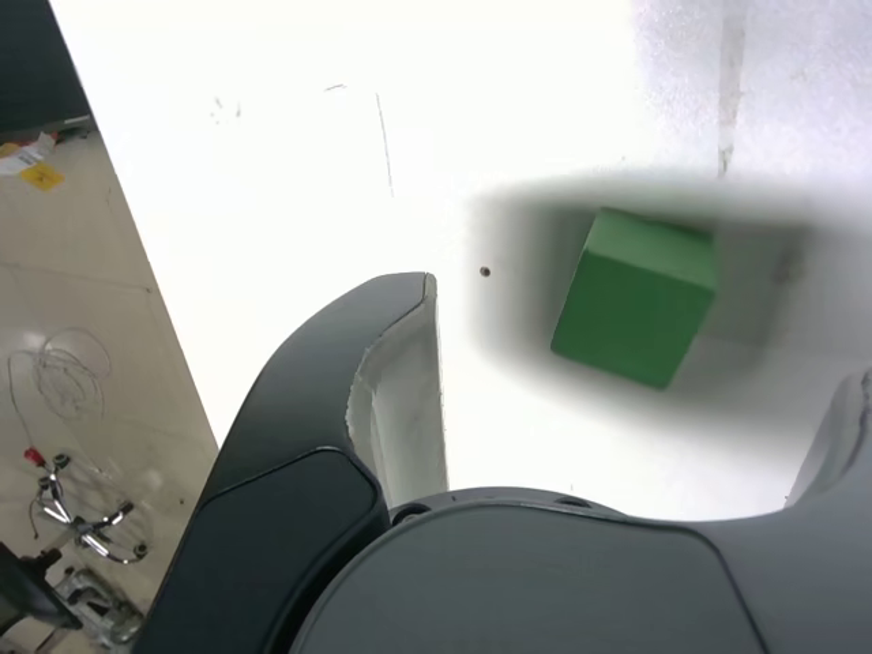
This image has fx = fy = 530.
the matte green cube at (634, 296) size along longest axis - 57 mm.
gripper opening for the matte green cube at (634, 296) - 40 mm.
